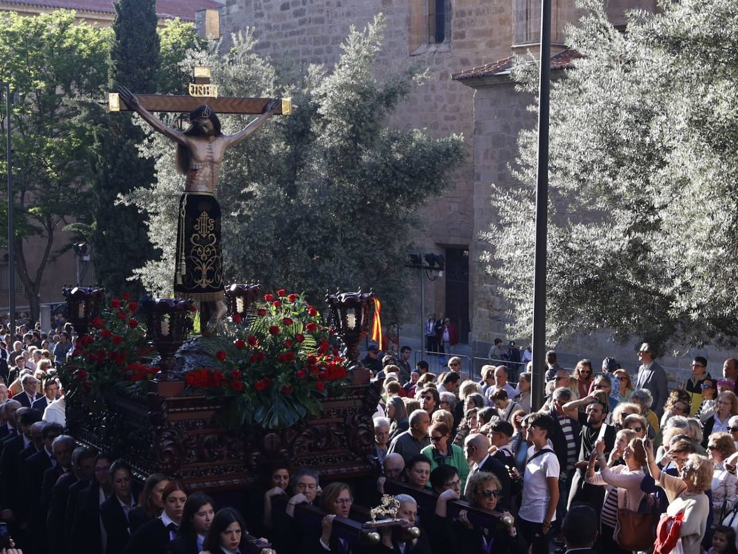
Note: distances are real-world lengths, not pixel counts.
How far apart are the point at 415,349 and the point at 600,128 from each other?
1603 centimetres

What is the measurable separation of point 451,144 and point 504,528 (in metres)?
17.0

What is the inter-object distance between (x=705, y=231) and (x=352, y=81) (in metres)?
12.6

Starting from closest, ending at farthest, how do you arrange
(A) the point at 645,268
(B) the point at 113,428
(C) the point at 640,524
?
(C) the point at 640,524
(B) the point at 113,428
(A) the point at 645,268

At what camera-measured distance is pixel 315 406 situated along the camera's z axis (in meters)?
9.45

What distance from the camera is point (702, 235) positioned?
41.1 feet

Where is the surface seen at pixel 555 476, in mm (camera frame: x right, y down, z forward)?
(1451, 1547, 8841)

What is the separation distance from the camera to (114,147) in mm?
30560

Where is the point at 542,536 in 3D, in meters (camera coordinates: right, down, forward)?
(1.37, 2.05, 9.00)

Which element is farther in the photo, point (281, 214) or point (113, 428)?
point (281, 214)

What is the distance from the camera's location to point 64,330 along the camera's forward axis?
24.6m

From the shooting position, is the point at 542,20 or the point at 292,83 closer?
the point at 542,20

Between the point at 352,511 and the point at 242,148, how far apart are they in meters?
17.2

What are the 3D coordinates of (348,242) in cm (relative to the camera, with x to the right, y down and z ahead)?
(-43, -73, 2392)

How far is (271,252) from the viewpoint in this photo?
915 inches

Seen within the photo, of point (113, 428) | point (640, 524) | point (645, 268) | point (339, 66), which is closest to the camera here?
point (640, 524)

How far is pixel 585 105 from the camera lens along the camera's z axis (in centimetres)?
1609

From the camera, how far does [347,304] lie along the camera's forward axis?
407 inches

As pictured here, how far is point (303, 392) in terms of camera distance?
9399 millimetres

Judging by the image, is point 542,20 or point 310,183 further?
point 310,183

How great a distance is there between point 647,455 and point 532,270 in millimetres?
8207

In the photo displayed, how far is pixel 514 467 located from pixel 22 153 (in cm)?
3156

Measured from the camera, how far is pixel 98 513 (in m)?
8.91
